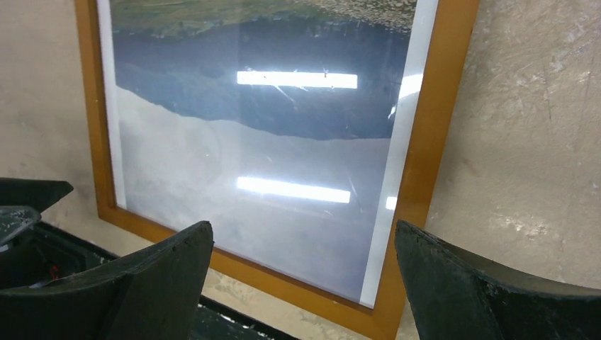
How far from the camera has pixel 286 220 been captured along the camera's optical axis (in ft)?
0.798

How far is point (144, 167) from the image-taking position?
11.93 inches

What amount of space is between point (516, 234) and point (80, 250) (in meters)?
0.507

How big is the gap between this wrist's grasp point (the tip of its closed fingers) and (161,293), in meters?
0.069

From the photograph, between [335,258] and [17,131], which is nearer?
[335,258]

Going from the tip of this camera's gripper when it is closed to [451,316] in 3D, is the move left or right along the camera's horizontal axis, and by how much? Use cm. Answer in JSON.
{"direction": "right", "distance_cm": 4.5}

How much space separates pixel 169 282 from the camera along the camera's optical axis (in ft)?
0.328

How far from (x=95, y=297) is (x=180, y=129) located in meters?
0.226

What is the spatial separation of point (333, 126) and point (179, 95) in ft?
0.466

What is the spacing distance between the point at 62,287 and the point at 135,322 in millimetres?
23

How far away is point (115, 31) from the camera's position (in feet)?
0.910

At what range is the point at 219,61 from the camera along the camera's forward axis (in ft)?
0.774

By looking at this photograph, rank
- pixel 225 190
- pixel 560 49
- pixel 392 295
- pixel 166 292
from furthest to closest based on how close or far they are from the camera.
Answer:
pixel 225 190, pixel 392 295, pixel 560 49, pixel 166 292

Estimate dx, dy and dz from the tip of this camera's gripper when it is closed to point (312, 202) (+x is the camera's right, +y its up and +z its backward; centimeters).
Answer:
(0.6, 0.5, -8.1)

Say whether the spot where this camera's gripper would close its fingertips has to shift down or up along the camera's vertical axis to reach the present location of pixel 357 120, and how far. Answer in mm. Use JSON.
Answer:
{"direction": "up", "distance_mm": 61}

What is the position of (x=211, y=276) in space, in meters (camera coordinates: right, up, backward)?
(-0.098, -0.106, -0.318)

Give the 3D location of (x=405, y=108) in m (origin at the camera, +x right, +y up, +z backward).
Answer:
(0.059, 0.040, -0.185)

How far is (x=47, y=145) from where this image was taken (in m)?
0.395

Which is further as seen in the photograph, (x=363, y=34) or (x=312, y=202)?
(x=312, y=202)

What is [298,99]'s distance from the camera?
215 mm

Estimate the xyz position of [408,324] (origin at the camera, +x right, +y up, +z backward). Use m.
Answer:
(0.078, -0.114, -0.232)

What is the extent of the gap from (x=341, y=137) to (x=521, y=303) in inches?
6.13

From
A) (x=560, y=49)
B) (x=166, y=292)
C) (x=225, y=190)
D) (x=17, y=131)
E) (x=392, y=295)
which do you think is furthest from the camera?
(x=17, y=131)

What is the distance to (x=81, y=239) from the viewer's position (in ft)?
1.379

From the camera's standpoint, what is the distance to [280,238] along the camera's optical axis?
250 mm

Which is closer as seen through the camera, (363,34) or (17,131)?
(363,34)

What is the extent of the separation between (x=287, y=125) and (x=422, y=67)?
97mm
